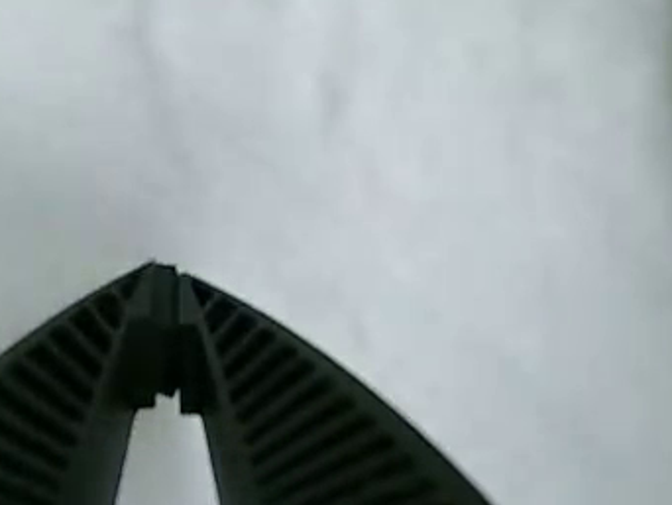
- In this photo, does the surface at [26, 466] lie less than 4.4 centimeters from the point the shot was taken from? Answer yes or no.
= no
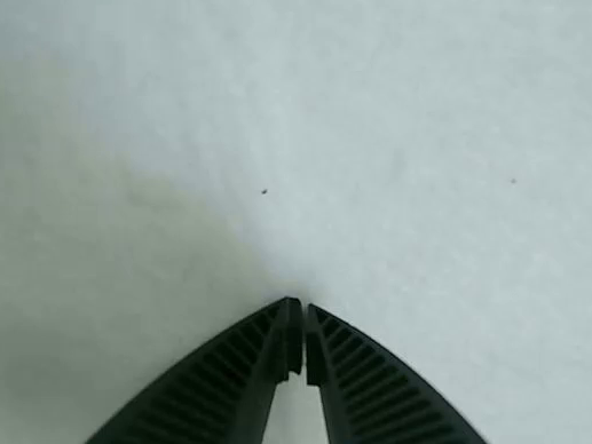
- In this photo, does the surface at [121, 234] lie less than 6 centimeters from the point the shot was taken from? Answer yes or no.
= no
